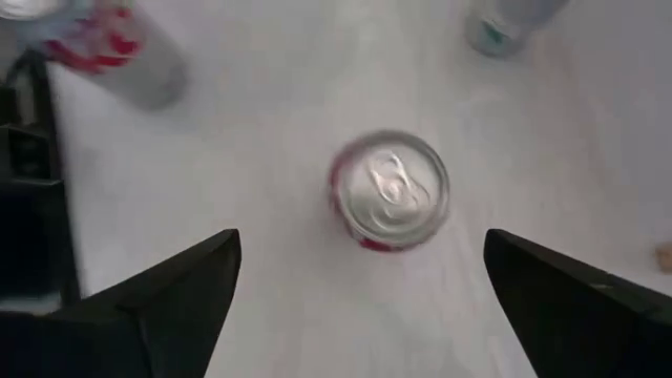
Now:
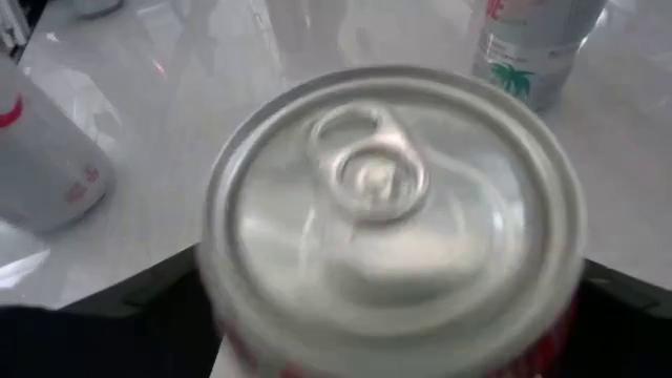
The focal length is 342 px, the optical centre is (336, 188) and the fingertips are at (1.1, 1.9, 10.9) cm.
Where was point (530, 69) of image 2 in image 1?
[505, 34]
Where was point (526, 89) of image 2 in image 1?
[499, 44]
